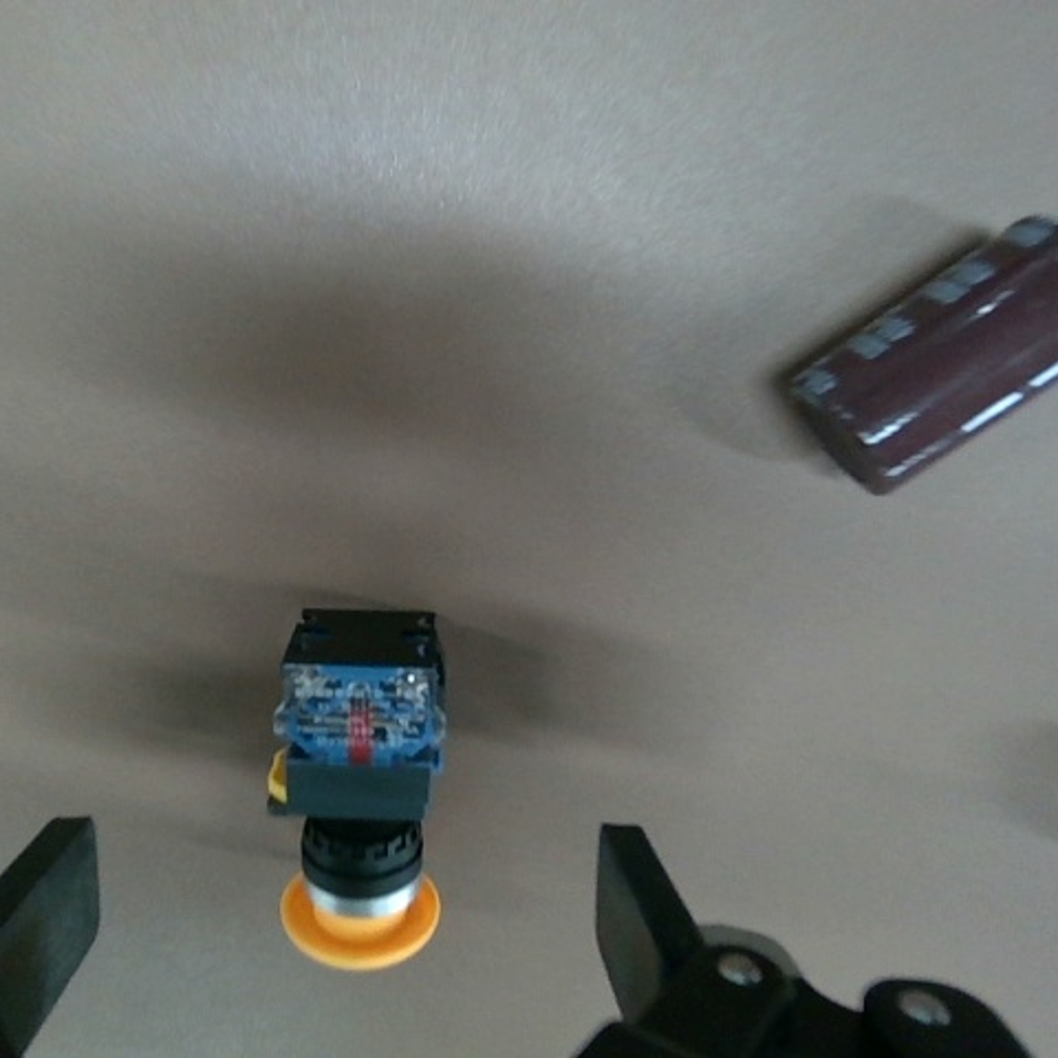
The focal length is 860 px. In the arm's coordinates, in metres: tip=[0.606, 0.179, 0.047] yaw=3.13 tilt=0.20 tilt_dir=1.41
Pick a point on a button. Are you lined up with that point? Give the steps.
Button: at (358, 761)
Going straight down, the gripper lands at: (363, 772)
Error right in the picture ~ -0.001 m
Error up in the picture ~ 0.003 m
Picture right, in the arm's axes = (cos(yaw), sin(yaw)) = (cos(3.13), sin(3.13)) = (-1.000, 0.012)
Picture up, in the arm's axes = (-sin(yaw), cos(yaw)) = (-0.012, -1.000)
Move = error right * picture right + error up * picture up = -0.001 * (-1.000, 0.012) + 0.003 * (-0.012, -1.000) = (0.001, -0.003) m
Goal = tip + move = (0.606, 0.179) + (0.001, -0.003) = (0.607, 0.176) m
Distance to move = sqrt(0.001**2 + (-0.003)**2) = 0.003 m
Lined up (within 0.02 m)? 0.003 < 0.02, so yes
